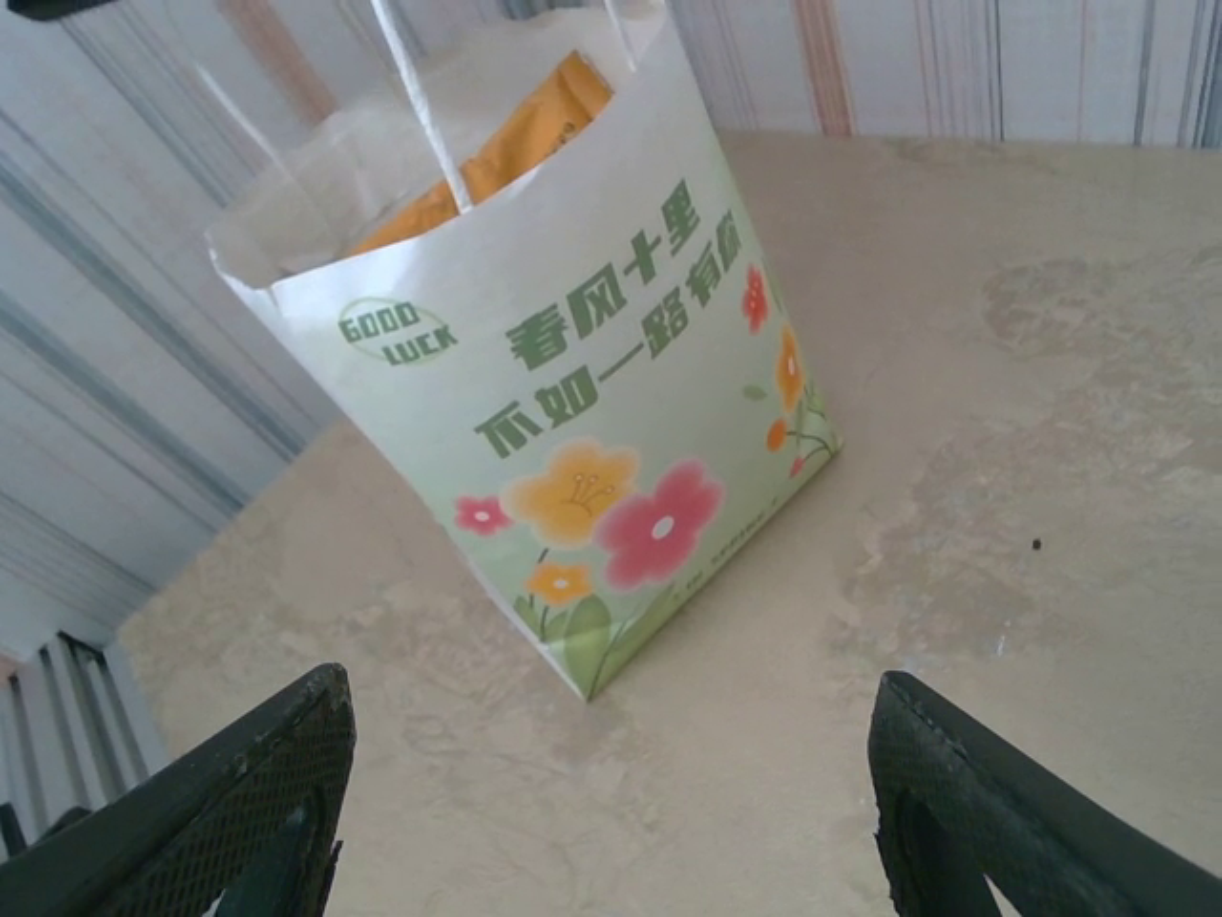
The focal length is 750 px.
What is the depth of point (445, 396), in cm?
25.3
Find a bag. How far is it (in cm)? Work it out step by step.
Position in the image: (575, 363)
Endpoints: (384, 454), (726, 166)
Span in pixels = √((726 - 384)² + (454 - 166)²) = 447 px
Real span ≈ 16.6 cm
Depth = focal length × real span / span in pixels = 750 × 16.6 / 447 = 27.9 cm
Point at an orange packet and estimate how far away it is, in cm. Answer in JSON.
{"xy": [575, 94], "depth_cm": 33.0}
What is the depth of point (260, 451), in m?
0.723
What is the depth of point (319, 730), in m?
0.084
